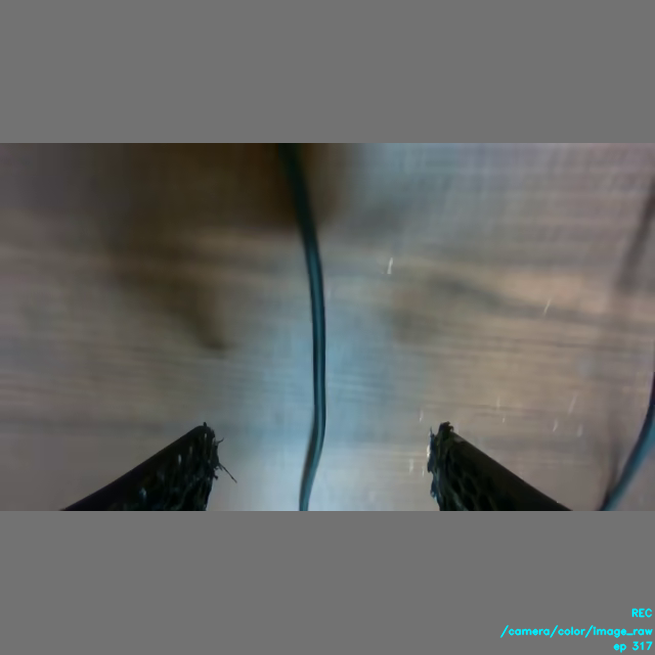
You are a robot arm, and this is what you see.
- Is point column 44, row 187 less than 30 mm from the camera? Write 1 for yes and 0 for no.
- 0
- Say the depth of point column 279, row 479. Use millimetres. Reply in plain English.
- The camera is separated from point column 279, row 479 by 147 mm.
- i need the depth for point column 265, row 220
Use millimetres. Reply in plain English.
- Looking through the camera, point column 265, row 220 is about 88 mm away.
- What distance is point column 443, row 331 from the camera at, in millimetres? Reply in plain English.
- The image puts point column 443, row 331 at a depth of 110 mm.
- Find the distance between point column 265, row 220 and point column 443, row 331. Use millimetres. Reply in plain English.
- Straight-line distance, point column 265, row 220 to point column 443, row 331: 66 mm.
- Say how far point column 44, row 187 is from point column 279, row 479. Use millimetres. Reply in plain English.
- Measured point to point, point column 44, row 187 and point column 279, row 479 are 130 mm apart.
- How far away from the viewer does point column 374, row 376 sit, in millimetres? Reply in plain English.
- Measured from the camera, point column 374, row 376 is 118 mm away.
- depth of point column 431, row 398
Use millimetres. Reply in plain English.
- Point column 431, row 398 lies at roughly 125 mm from the camera.
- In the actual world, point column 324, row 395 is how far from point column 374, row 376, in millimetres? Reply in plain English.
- Point column 324, row 395 and point column 374, row 376 sit about 20 mm from each other.
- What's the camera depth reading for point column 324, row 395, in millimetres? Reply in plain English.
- Judging by eye, point column 324, row 395 is 122 mm from the camera.
